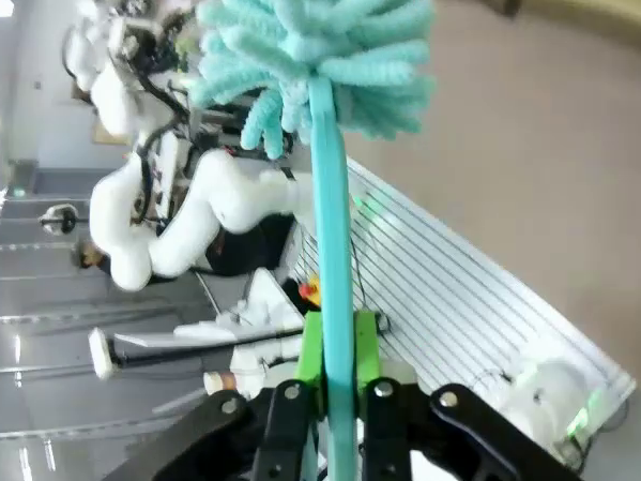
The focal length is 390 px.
The spot at column 589, row 196 sits 46.6 cm from the camera.
From the viewpoint of this photo, the spot at column 42, row 470 is 207.5 cm away.
As far as I can tell, the spot at column 378, row 215 is 101.0 cm from the camera.
With the spot at column 178, row 233 set to zero depth, the spot at column 91, row 386 sits at 193.2 cm.
Measured from the camera, the closer of the spot at column 74, row 107 and the spot at column 376, row 427 is the spot at column 376, row 427.
The distance separating the spot at column 91, row 386 and the spot at column 376, row 427 is roughly 370.4 cm.
